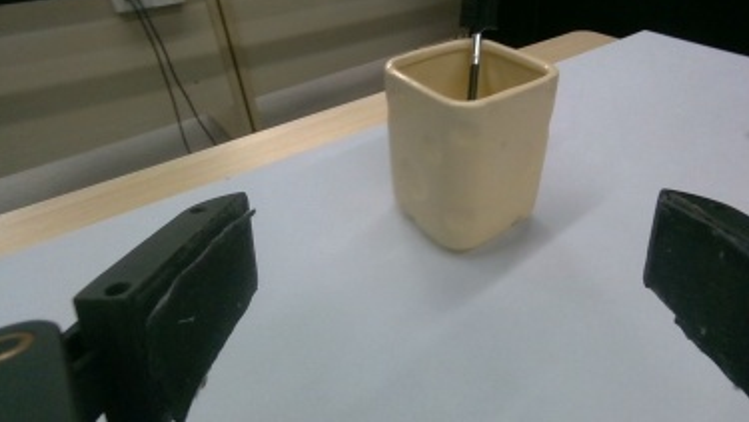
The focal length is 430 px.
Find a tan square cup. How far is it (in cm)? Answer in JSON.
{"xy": [468, 145], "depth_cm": 22.5}
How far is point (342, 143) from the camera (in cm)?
39.5
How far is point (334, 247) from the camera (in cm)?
28.9
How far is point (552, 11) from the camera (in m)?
1.39
